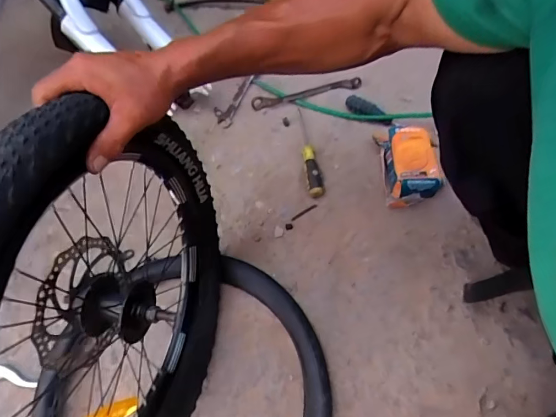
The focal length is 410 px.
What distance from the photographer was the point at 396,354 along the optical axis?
635 millimetres

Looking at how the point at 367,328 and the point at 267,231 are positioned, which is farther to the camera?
the point at 267,231

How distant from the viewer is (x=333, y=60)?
0.41m

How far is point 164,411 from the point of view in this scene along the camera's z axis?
21.19 inches

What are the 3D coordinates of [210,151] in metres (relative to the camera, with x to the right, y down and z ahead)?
(-0.132, -0.112, 0.793)

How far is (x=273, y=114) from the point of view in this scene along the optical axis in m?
0.83

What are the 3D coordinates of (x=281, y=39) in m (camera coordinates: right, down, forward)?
(0.003, -0.164, 0.394)

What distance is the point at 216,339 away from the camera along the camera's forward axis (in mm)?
655

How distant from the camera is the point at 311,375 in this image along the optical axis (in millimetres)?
614

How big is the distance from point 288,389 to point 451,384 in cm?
24.6

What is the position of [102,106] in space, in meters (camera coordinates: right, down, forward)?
(-0.154, -0.090, 0.357)

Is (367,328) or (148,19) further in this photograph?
(148,19)

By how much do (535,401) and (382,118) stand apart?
529mm

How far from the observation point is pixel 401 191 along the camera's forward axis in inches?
26.49

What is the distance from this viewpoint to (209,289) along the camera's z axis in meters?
0.65

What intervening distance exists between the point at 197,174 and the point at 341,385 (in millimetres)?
380

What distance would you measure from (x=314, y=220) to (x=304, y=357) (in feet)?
0.77

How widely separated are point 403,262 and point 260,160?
0.33m

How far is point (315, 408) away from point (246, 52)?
49.7cm

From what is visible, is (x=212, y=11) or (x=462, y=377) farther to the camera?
(x=212, y=11)

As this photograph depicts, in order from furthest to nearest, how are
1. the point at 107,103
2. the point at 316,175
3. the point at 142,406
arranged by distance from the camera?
the point at 316,175 → the point at 142,406 → the point at 107,103

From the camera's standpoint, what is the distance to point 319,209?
742mm

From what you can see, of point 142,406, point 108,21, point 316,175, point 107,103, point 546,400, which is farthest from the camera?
point 108,21
